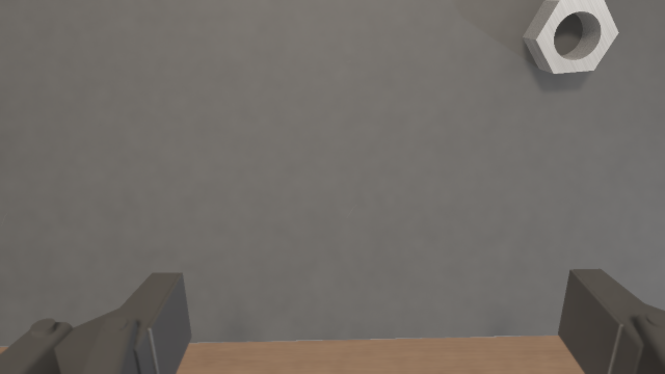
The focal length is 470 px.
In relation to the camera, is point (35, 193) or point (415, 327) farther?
point (415, 327)

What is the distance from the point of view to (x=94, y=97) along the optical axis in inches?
7.63

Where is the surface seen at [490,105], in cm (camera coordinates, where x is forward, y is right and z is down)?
(19.5, 6.5, -3.4)

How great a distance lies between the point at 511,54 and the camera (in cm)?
18.8

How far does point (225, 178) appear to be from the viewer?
20.7cm

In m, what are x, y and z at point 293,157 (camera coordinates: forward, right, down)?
(0.203, -0.017, -0.013)

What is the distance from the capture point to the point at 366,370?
139.3 cm

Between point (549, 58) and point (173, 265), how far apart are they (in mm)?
183

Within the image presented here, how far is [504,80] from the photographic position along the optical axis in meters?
0.191

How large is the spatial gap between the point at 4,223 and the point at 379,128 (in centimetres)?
17.4

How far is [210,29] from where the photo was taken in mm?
184

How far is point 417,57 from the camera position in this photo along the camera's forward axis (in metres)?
0.188

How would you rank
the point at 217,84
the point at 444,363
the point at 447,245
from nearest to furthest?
the point at 217,84 → the point at 447,245 → the point at 444,363

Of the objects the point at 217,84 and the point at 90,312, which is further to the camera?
the point at 90,312

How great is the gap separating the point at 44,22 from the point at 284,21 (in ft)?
0.305

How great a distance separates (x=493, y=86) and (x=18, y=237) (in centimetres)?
22.0

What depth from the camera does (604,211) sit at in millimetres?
212
